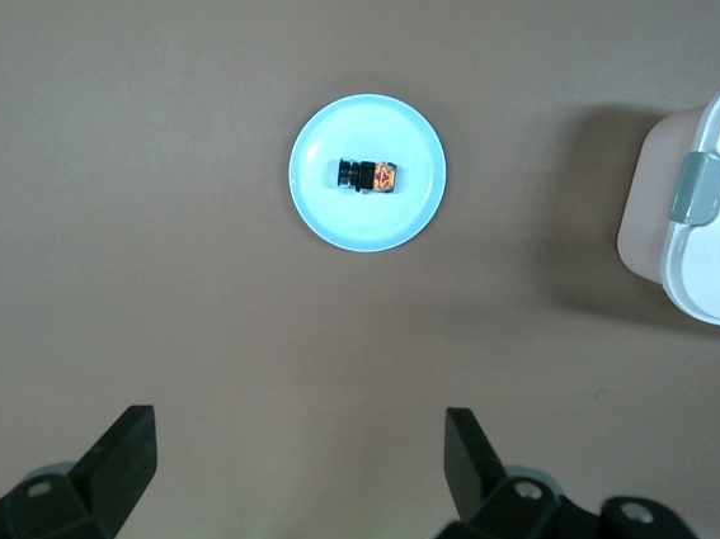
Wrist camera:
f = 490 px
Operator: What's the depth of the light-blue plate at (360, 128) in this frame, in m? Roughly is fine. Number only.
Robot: 0.59
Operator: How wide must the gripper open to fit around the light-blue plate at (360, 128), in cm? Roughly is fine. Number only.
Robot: 18
